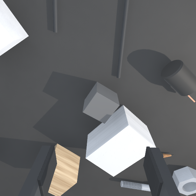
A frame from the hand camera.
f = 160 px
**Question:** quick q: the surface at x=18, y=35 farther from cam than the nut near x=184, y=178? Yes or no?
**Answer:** no

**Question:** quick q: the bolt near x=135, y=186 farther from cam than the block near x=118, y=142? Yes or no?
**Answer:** yes

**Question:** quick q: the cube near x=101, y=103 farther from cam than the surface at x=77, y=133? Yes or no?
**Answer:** no

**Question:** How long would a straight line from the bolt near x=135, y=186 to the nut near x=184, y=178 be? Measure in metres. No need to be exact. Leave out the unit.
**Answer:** 0.08

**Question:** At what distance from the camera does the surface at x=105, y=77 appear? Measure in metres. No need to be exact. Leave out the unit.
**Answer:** 0.18

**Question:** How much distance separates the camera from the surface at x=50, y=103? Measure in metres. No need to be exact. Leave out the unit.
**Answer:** 0.20

